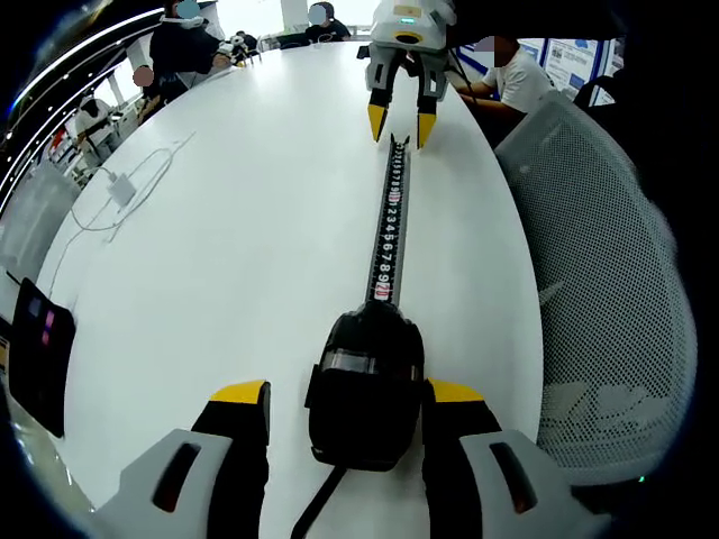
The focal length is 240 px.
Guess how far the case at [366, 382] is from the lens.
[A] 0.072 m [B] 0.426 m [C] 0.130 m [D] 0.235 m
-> [A] 0.072 m
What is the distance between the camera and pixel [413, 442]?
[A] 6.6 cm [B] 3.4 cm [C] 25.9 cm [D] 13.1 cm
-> [D] 13.1 cm
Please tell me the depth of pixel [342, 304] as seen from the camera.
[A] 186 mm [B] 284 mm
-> [A] 186 mm
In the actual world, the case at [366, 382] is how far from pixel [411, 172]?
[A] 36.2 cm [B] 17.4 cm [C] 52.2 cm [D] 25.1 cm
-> [D] 25.1 cm
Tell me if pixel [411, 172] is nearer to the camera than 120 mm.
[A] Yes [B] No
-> [B] No
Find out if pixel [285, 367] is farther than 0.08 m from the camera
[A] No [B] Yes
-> [B] Yes
